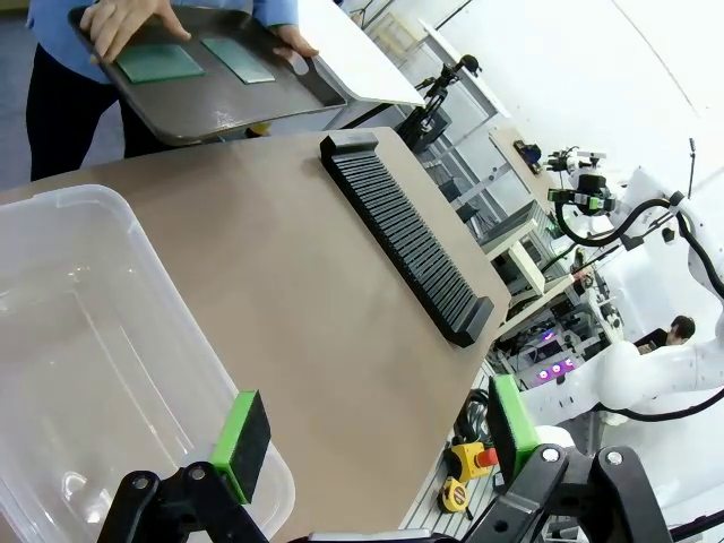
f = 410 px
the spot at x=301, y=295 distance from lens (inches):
22
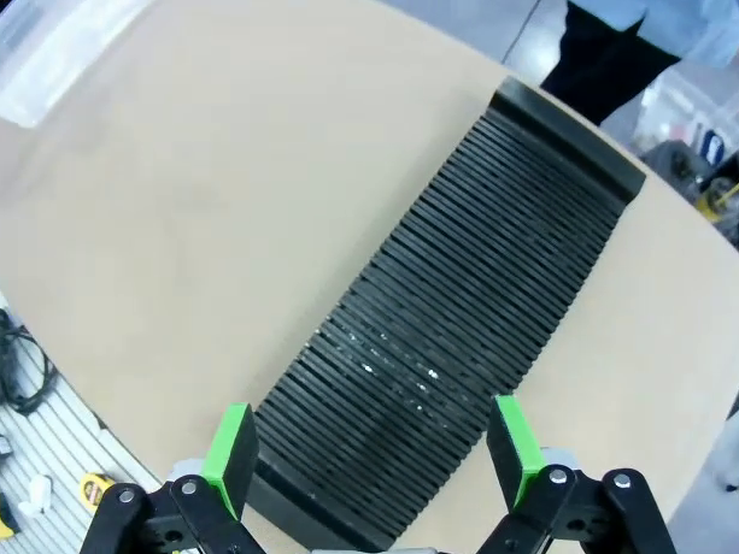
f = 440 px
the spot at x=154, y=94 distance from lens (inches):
19
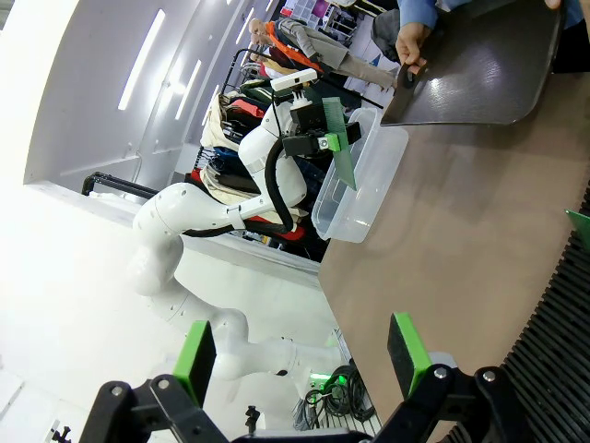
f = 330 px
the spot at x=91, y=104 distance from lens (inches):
89
